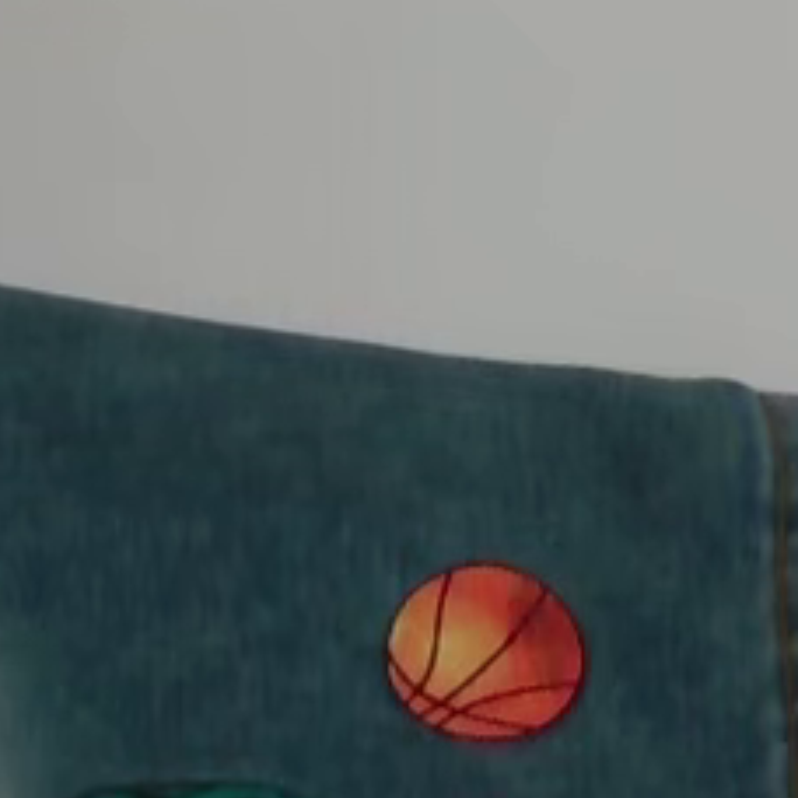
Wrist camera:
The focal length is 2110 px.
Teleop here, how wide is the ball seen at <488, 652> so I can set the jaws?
It's about 3 cm across.
